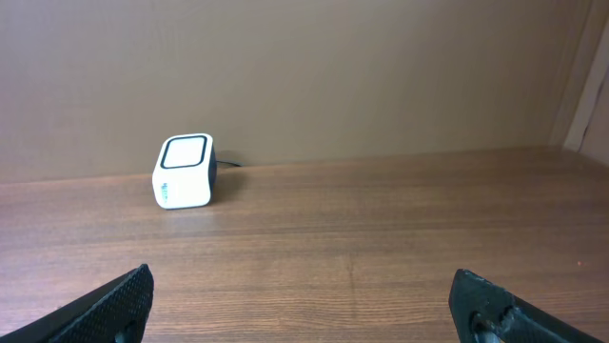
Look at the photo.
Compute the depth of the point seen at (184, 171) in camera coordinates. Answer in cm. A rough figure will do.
49 cm
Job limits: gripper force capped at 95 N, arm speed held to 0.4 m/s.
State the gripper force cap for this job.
95 N
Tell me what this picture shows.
A white object with rounded corners and a dark outline on its top sits on a brown wooden surface near a plain wall, with dark gripper fingers at the bottom corners.
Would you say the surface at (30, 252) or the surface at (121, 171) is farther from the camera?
the surface at (121, 171)
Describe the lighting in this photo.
Dim, soft indoor light
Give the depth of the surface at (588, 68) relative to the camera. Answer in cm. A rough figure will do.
56 cm
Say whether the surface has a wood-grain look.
Yes, the surface looks like brown wood planks.
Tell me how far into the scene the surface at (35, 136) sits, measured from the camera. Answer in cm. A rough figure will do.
61 cm
